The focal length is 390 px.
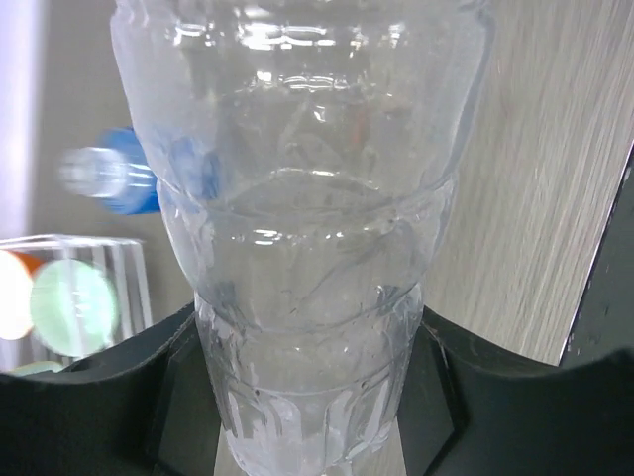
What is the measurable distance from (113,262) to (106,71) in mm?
246

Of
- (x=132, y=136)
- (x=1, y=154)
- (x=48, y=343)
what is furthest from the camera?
(x=1, y=154)

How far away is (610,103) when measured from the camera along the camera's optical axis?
293 mm

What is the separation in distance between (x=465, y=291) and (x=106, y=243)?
15.20 inches

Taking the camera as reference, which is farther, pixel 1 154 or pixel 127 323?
pixel 1 154

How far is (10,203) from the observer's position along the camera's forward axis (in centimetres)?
58.4

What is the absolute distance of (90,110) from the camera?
20.04 inches

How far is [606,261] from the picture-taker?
0.993ft

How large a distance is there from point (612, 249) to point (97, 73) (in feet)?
1.954

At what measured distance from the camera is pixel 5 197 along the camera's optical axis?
22.75 inches

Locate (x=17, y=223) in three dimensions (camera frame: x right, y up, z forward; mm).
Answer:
(-465, 26, 595)

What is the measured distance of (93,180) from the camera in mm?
243

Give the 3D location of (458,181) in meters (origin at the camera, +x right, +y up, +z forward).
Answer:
(0.123, 0.051, 0.341)

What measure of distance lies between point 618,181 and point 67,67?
639 millimetres

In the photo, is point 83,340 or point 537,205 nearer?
point 537,205

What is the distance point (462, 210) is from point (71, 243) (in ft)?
1.392

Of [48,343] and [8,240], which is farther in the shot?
[8,240]

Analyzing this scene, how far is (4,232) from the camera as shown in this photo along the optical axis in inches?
23.18

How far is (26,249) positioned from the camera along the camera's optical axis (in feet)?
1.642

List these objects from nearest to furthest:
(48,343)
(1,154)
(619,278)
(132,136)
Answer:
(132,136) → (619,278) → (48,343) → (1,154)

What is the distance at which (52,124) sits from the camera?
0.541 m

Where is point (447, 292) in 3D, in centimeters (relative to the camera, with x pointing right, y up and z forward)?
(11.8, -4.7, 35.3)

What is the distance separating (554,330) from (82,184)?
37.1 cm
